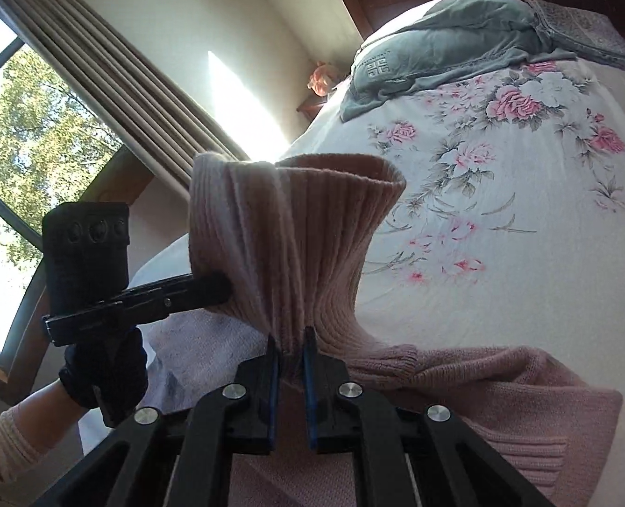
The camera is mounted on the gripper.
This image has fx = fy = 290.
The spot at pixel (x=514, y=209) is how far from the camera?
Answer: around 36.2 cm
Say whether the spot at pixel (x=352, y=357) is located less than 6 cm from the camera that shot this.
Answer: no
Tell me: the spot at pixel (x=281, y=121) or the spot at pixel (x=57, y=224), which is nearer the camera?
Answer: the spot at pixel (x=57, y=224)
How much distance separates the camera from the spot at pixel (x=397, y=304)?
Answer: around 35.1 cm
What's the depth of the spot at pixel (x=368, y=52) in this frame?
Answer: around 81.9 cm
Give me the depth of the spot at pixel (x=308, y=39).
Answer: around 150.6 cm
